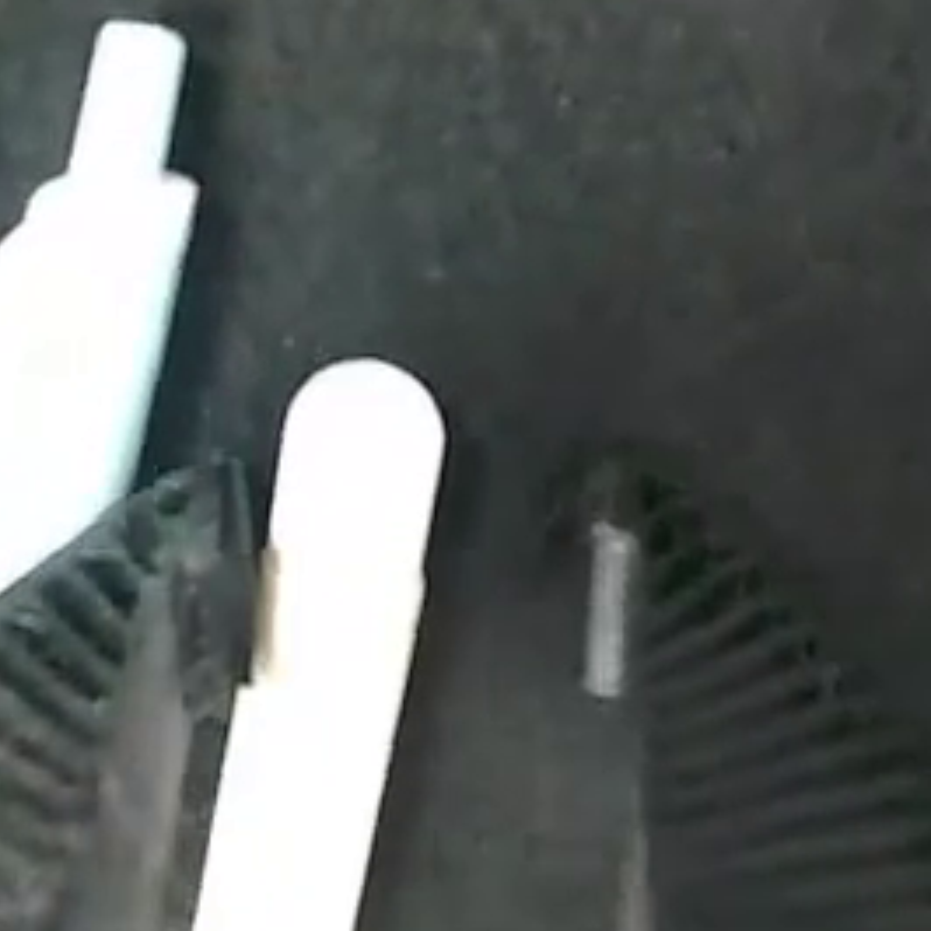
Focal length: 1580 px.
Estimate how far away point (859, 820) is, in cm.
9.2
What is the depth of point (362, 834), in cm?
12.9
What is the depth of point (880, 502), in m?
0.125
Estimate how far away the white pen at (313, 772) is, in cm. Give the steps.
True size ≈ 1.3 cm
Edges: (224, 754), (381, 786)
Size in pixels = √((381 − 224)² + (786 − 754)²) = 160 px
Distance = focal length × true size / size in pixels = 1580 × 1.3 / 160 = 12.8 cm
